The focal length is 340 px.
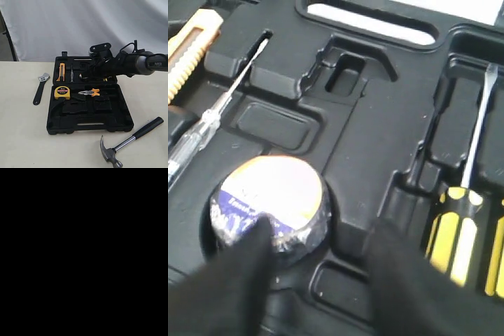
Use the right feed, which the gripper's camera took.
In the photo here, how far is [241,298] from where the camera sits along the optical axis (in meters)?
0.072

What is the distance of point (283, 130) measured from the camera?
0.203m

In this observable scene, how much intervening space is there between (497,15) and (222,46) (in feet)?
0.617

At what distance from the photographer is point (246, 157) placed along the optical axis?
0.178m

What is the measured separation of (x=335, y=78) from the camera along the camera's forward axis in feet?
0.744

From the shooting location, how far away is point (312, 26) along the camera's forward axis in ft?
0.748

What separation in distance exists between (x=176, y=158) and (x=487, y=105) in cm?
17.9

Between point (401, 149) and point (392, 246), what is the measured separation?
0.097 m

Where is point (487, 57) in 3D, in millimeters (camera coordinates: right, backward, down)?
(100, -235, -74)

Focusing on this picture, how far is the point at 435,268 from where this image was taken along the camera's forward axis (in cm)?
8.7

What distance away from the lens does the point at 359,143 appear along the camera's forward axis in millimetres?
186

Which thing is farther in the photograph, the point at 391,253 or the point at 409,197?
the point at 409,197

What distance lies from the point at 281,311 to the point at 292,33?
16.9 centimetres

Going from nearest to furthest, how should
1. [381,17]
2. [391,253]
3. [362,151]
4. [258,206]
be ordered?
1. [391,253]
2. [258,206]
3. [362,151]
4. [381,17]

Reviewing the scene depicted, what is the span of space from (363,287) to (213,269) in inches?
3.88

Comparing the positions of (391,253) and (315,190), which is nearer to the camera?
(391,253)

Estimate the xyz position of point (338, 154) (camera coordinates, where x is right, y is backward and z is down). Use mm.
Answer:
(1, -182, -7)

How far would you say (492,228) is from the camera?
7.14 inches

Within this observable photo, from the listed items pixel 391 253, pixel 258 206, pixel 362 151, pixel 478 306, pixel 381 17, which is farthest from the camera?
pixel 381 17

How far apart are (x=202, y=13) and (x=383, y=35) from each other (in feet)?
0.409

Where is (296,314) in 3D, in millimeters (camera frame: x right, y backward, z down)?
(-16, -140, 58)

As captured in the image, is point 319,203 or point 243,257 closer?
point 243,257

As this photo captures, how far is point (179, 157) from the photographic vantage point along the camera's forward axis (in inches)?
6.86
